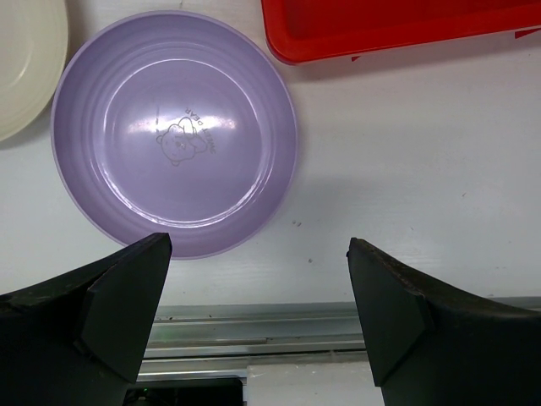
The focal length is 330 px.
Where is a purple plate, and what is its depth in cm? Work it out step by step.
Position in the image: (173, 126)
Edge pixels: (54, 100), (294, 165)
Apparent size = sqrt((294 - 54)**2 + (165 - 100)**2) = 249 px
Physical size ~ 19.7 cm
Distance from the camera = focal length * physical size / apparent size = 330 * 19.7 / 249 = 26.1 cm
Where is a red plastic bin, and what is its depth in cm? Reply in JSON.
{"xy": [307, 30], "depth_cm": 27.7}
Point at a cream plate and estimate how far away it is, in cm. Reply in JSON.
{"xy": [32, 24], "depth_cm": 26.6}
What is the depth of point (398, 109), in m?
0.298
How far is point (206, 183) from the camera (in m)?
0.298
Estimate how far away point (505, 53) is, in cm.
29.3
